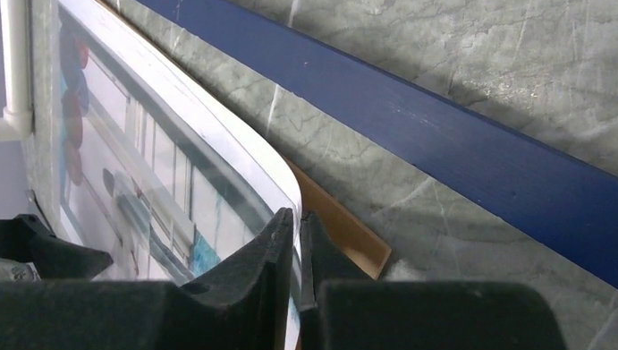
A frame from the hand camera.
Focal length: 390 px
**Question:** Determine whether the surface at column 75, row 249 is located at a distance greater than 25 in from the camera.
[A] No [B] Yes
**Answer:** A

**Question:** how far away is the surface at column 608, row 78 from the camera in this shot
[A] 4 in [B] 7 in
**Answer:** A

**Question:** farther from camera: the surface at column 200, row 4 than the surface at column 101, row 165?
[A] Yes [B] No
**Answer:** B

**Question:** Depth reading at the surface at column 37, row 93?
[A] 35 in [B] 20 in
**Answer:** B

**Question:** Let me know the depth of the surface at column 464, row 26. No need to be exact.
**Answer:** 4 in

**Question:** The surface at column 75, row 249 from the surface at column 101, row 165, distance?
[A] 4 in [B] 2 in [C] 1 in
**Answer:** A

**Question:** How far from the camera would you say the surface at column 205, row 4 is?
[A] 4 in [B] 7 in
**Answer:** B

